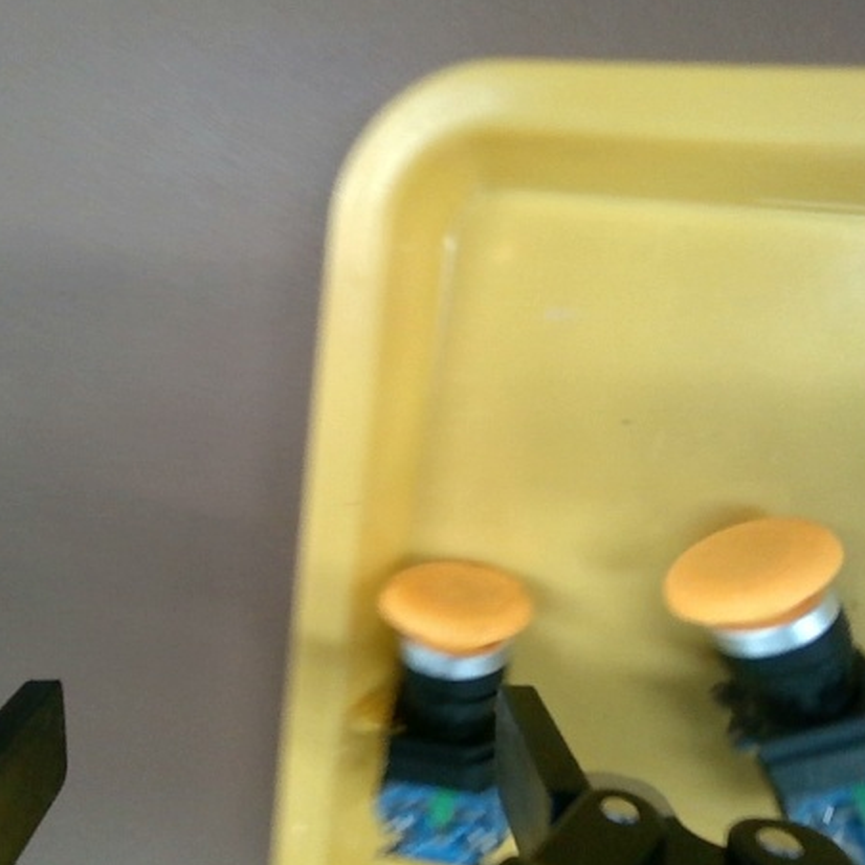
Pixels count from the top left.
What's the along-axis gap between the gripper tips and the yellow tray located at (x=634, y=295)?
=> 0.031 m
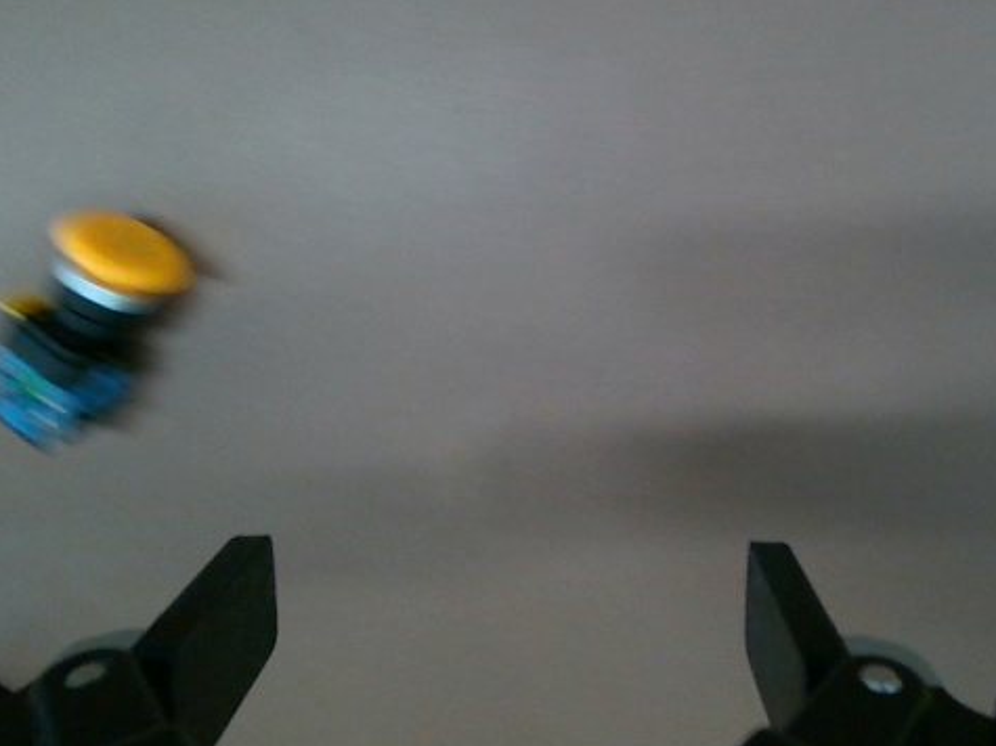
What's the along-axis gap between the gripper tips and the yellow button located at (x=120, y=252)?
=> 0.107 m
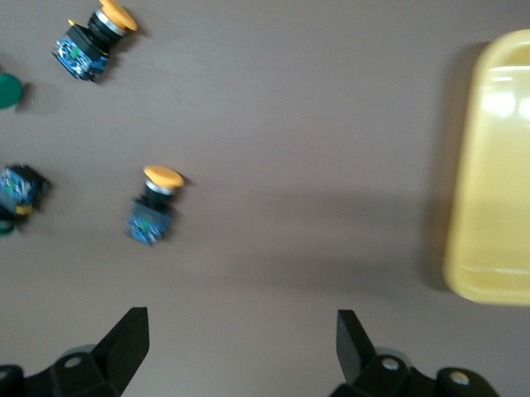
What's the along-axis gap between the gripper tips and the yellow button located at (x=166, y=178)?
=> 0.175 m
